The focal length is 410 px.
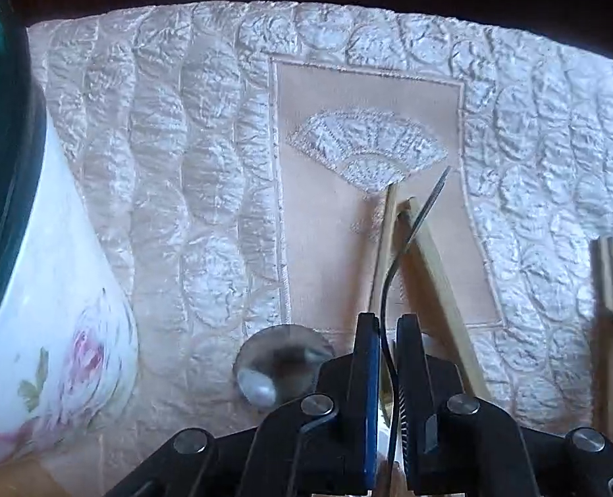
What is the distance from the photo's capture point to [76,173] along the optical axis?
182 millimetres

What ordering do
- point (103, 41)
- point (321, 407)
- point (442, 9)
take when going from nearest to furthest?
point (321, 407), point (103, 41), point (442, 9)

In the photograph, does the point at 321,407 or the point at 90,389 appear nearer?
the point at 321,407

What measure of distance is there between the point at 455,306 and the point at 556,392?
67 mm

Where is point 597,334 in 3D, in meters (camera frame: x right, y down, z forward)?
(0.150, 0.049, 0.170)

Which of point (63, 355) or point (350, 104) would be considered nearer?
point (63, 355)

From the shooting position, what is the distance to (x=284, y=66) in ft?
0.608

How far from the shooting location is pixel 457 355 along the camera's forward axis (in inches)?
6.29

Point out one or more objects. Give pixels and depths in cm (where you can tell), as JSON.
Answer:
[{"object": "white floral utensil holder", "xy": [27, 295]}, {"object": "dark metal fork", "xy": [420, 219], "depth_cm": 18.6}]

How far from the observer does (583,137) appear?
199 mm

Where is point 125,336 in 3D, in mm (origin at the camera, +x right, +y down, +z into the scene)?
(-69, 33, 140)

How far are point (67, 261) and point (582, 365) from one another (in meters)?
0.216

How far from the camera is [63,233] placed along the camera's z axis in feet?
0.274

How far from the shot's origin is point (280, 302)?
170mm

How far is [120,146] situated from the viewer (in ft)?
0.601

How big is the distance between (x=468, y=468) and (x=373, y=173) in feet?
0.494

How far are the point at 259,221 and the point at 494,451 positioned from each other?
0.463 feet

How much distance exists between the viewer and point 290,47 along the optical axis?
184mm
